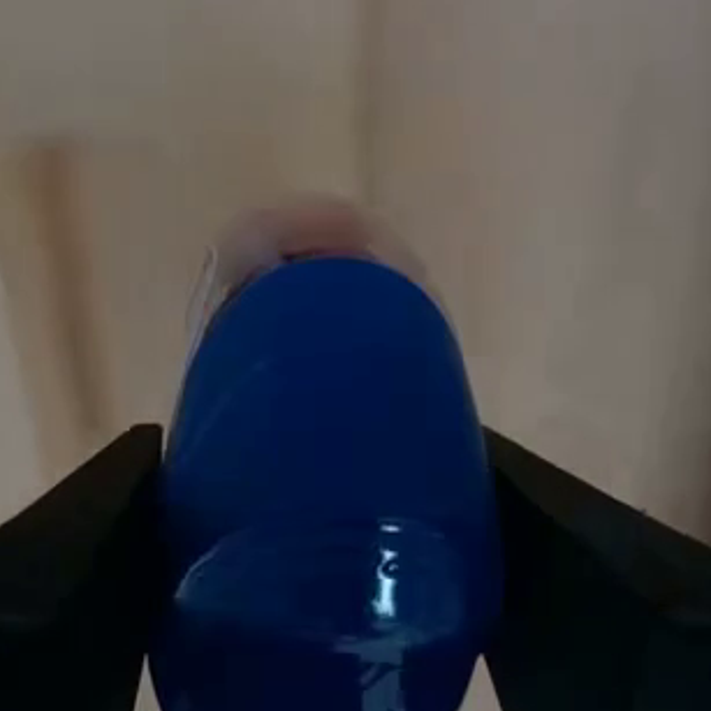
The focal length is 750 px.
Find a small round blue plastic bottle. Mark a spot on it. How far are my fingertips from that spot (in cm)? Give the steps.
Where the fingertips would meet: at (315, 467), depth ≈ 11.0 cm
Small round blue plastic bottle: at (330, 529), depth ≈ 7.6 cm
Ahead = object depth - fingertip depth = 7.6 - 11.0 = -3.4 cm
Right of the fingertips ≈ -0.2 cm
Down from the fingertips ≈ 0.0 cm
Distance = √(ahead² + right² + down²) = √((-3.4)² + (-0.2)² + 0.0²) = 3.4 cm
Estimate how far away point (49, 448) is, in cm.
21.4
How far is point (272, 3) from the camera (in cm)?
17.0
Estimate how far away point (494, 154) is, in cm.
19.1
